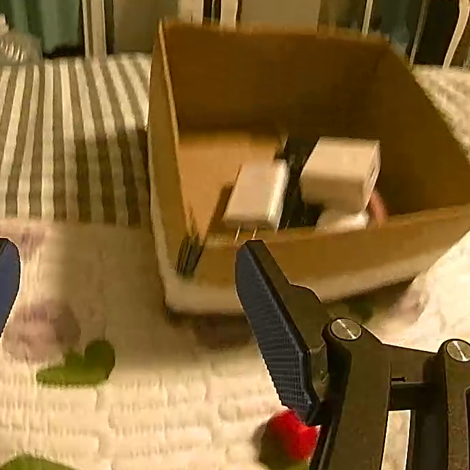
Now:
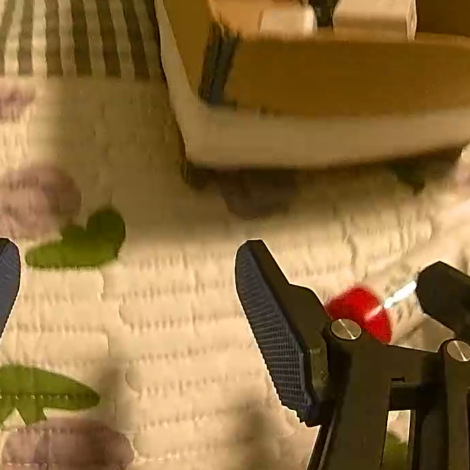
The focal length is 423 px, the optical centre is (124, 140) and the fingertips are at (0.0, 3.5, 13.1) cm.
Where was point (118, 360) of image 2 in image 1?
[105, 455]
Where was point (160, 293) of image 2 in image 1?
[140, 407]
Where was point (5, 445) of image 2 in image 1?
out of view
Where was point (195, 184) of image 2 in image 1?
[172, 320]
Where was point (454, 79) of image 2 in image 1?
[402, 240]
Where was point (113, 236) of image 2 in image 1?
[105, 362]
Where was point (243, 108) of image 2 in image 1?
[208, 283]
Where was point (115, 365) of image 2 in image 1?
[104, 459]
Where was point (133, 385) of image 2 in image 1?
out of view
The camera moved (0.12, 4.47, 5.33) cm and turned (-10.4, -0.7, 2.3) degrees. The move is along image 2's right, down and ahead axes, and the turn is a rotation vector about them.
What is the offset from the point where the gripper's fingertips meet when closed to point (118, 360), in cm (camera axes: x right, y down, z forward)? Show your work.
Same point in image 1: (105, 455)
Lens distortion: too large to triangulate
Depth ≈ 16.0 cm
Right of the camera ≈ -0.3 cm
Down from the camera ≈ 9.2 cm
From the fingertips = (right, down, depth) - fingertips = (-0.3, 9.2, 16.0) - (0.0, 3.5, 13.1) = (-0.3, 5.7, 2.9) cm
Would the fingertips close on that exact spot? no
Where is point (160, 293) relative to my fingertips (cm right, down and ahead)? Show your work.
Same point in image 1: (140, 407)
Lens distortion: too large to triangulate
Depth ≈ 18.1 cm
Right of the camera ≈ 1.6 cm
Down from the camera ≈ 6.9 cm
From the fingertips = (right, down, depth) - fingertips = (1.6, 6.9, 18.1) - (0.0, 3.5, 13.1) = (1.6, 3.4, 5.0) cm
Would the fingertips close on that exact spot? no
